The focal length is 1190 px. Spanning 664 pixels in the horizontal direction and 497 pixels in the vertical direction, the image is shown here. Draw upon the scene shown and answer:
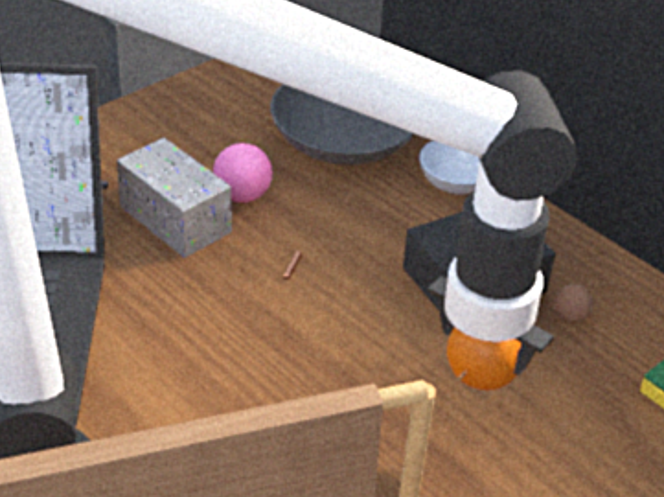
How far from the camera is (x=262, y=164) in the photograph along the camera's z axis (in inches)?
52.83

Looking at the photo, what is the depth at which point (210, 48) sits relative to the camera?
2.532ft

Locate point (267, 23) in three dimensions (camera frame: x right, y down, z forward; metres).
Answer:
(-0.042, -0.146, 0.771)

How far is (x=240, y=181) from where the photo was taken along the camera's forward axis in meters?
1.333

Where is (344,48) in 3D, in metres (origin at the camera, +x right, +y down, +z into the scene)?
(0.009, -0.134, 0.795)

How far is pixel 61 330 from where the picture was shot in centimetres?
119.3

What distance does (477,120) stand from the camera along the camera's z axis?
84.3cm

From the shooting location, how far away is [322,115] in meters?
1.506

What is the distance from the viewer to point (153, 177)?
1296 millimetres

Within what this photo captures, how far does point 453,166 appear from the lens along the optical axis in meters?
1.442

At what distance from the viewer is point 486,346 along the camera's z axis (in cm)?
101.3
